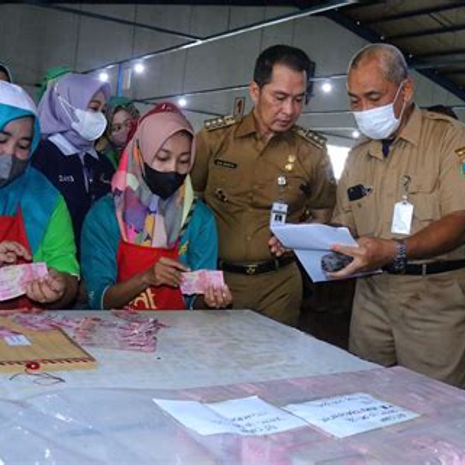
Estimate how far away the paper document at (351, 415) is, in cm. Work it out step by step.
Edges: (285, 407), (418, 416)
Actual span ≈ 24.6 cm
Span in pixels = √((418 − 285)² + (416 − 407)²) = 133 px
Focal length ≈ 610 px
Distance = focal length × actual span ÷ span in pixels = 610 × 24.6 ÷ 133 = 112.8 cm
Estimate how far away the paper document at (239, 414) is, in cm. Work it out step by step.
Edges: (152, 400), (307, 424)
Actual span ≈ 27.0 cm
Span in pixels = √((307 − 152)² + (424 − 400)²) = 157 px
Distance = focal length × actual span ÷ span in pixels = 610 × 27.0 ÷ 157 = 104.9 cm
